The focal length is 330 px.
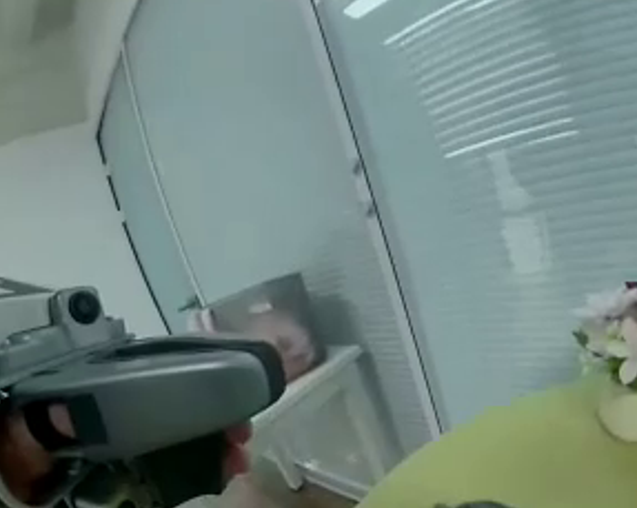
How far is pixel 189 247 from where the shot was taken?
1485 mm

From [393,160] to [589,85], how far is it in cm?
37.1

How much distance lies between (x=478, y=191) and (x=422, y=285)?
0.231 m

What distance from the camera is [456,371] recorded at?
68.3cm

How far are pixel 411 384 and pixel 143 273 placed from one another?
200.0 cm

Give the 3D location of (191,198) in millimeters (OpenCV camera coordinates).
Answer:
(-477, -221, 1343)

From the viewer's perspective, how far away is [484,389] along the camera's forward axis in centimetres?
63.1

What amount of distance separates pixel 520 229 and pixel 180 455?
22.71 inches

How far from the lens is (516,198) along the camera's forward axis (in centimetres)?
52.1

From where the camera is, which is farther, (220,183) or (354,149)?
(220,183)

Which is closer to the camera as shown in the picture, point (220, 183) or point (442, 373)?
point (442, 373)

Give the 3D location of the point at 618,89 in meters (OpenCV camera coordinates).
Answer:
(0.397, -0.277, 0.375)

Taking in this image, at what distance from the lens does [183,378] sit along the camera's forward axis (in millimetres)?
117

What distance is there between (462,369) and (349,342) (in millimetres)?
338

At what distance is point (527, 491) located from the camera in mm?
253

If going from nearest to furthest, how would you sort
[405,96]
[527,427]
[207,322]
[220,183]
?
[527,427] → [405,96] → [207,322] → [220,183]

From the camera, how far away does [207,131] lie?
1.140 metres

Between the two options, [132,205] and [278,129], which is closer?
[278,129]

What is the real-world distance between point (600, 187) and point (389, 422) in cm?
81.1

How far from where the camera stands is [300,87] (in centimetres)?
80.6

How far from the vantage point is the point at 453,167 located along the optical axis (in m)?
0.594

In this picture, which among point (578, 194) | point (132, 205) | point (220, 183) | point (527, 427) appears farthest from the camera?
point (132, 205)

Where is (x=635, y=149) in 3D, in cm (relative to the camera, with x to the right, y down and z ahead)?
(43.2, -19.3, 37.0)
